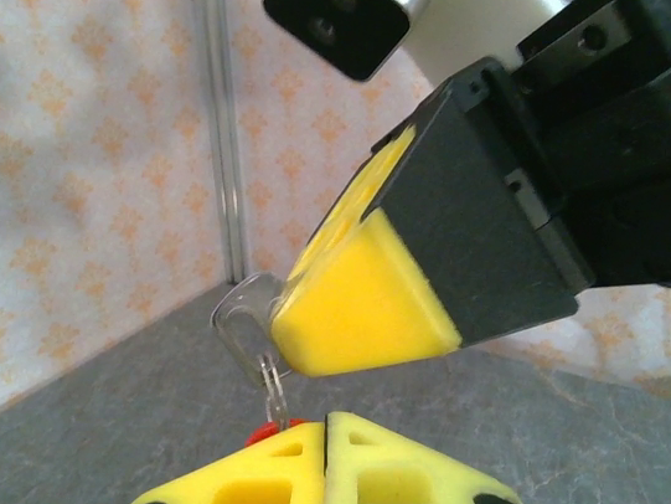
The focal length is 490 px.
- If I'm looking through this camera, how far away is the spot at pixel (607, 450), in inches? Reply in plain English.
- In this image, the depth of the spot at pixel (607, 450) is roughly 19.9 inches.
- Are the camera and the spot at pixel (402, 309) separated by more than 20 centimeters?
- no
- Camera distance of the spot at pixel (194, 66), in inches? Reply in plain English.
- The spot at pixel (194, 66) is at a depth of 30.6 inches.
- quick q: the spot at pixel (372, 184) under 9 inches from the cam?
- yes
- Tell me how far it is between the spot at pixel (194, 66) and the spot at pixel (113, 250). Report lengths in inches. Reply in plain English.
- The distance from the spot at pixel (194, 66) to the spot at pixel (113, 250) is 12.5 inches.
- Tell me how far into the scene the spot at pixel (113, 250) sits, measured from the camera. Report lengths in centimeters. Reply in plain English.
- The depth of the spot at pixel (113, 250) is 70.2 centimeters.
